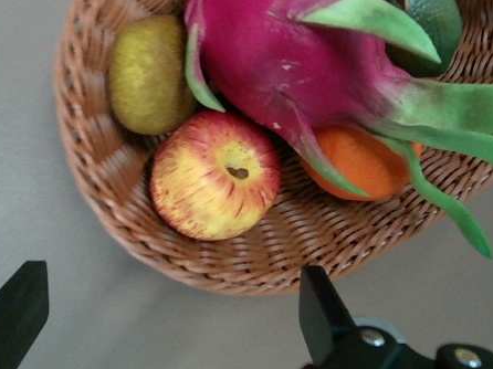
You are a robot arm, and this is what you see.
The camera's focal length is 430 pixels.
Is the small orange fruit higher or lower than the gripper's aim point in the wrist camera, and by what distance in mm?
38 mm up.
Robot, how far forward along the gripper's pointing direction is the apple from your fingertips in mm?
62 mm.
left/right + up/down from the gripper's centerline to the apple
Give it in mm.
18 mm to the right and 34 mm up.
